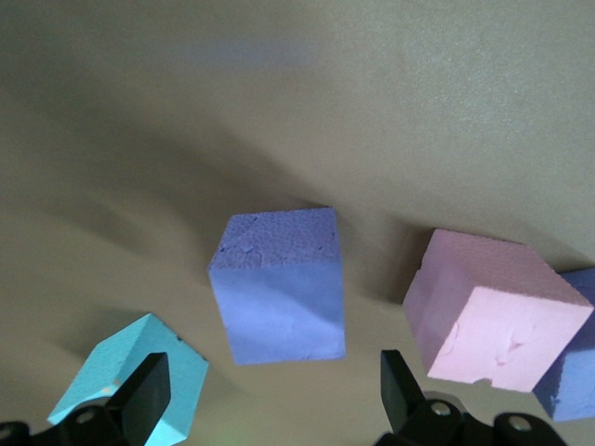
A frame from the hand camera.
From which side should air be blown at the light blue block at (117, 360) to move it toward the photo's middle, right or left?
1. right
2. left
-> 2
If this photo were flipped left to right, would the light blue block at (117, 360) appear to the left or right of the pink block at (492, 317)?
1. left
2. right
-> 2
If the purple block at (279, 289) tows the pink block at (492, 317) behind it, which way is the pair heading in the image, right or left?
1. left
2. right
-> 1
